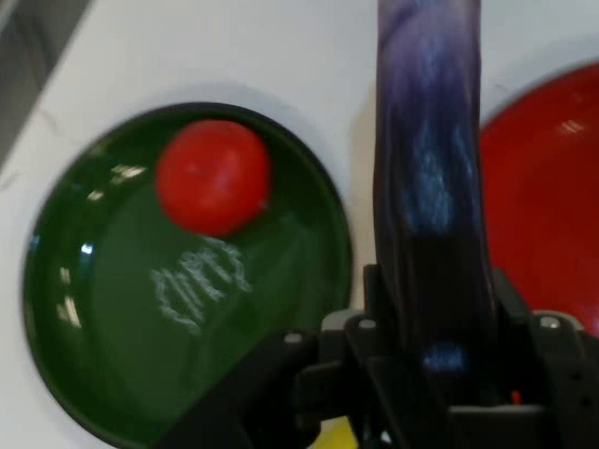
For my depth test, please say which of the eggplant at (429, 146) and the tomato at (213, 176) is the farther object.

the tomato

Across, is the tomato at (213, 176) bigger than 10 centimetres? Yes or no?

no

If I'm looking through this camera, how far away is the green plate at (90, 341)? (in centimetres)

roughly 44.3 centimetres

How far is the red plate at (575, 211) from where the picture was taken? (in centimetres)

roughly 38.9 centimetres

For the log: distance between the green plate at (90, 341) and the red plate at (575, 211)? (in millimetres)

roughly 322 millimetres

